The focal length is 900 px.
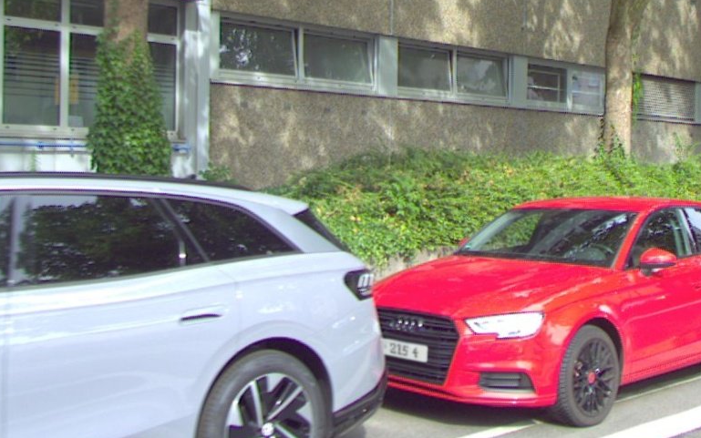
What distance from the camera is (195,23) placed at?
565 inches

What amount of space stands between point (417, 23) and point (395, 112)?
1890 mm

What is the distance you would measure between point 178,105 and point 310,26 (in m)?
4.16

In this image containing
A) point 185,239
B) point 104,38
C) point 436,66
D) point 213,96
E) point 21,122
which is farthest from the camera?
point 436,66

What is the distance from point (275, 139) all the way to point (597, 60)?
1045cm

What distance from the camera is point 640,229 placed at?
6.52m

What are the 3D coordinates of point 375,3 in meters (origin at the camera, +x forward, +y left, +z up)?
(17.77, -0.47, 4.13)

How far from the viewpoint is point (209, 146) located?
14.9m

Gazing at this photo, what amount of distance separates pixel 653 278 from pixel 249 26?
1141 centimetres

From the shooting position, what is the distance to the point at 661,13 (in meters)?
24.9

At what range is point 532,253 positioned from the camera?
660 centimetres

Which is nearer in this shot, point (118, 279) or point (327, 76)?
point (118, 279)

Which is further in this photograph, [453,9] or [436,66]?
[436,66]

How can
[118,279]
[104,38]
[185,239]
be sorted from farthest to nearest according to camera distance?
[104,38] → [185,239] → [118,279]

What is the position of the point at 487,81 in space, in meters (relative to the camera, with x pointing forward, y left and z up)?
(21.38, -3.23, 3.16)

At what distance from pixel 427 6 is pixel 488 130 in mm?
3168

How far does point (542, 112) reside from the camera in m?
21.5

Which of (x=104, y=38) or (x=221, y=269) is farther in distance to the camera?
(x=104, y=38)

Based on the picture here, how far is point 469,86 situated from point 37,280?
750 inches

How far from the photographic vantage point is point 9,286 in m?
3.57

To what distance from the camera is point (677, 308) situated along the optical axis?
6.51 metres

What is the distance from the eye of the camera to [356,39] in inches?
729

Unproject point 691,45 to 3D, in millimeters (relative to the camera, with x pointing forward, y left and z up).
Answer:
(26010, -9787, 4824)
